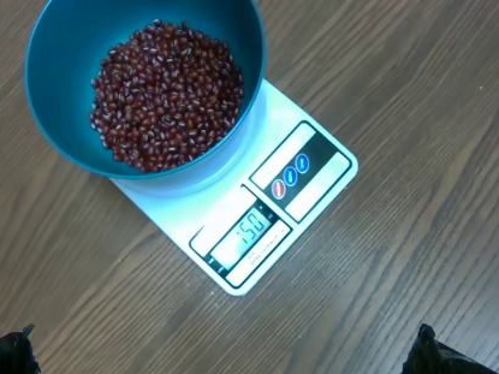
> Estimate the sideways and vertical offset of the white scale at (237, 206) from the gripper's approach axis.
0.9 centimetres right, 6.1 centimetres down.
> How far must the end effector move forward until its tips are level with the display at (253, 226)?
Around 21.4 centimetres.
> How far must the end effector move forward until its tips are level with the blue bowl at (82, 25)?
Around 26.5 centimetres.
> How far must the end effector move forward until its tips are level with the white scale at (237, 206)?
Around 22.2 centimetres.
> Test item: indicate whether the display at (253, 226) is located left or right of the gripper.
Right.
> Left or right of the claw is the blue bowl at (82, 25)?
Left.
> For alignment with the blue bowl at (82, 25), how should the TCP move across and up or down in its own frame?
11.2 centimetres left, 7.3 centimetres up.
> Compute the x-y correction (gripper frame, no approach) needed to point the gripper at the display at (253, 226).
2.2 centimetres right, 7.6 centimetres down.
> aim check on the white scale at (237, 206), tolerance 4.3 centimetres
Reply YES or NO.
NO.
